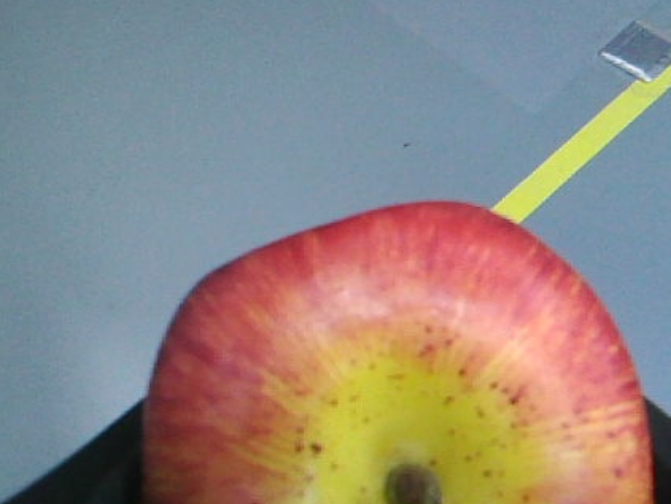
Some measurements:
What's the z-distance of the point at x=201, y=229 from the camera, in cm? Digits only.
144.2
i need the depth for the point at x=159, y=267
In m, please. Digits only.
1.417
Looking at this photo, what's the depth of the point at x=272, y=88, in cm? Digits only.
159.3
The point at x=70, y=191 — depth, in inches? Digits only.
60.9
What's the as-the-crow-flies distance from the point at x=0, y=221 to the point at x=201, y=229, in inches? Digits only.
15.6
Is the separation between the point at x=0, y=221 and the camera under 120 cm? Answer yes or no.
no
